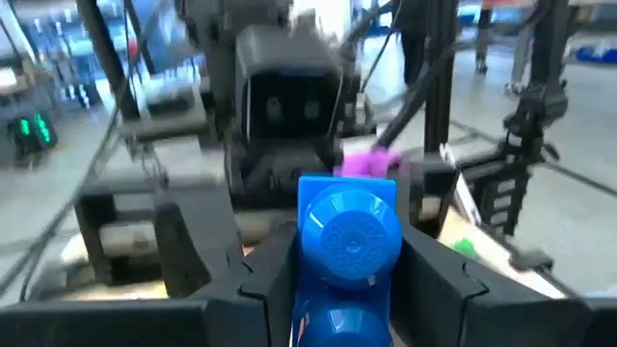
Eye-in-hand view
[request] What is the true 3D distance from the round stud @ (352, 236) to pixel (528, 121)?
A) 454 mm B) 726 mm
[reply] B)
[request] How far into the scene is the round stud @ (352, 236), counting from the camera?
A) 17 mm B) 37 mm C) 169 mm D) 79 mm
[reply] D)
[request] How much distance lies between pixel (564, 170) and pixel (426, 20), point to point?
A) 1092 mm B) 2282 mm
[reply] B)
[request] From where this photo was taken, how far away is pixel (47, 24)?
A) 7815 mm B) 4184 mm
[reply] B)
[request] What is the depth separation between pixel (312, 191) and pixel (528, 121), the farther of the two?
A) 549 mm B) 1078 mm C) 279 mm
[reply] A)
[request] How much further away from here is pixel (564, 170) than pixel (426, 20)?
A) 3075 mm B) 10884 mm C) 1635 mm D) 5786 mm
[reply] C)
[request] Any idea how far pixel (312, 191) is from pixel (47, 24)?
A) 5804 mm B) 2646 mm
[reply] A)
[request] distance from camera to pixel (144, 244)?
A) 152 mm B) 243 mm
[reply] A)
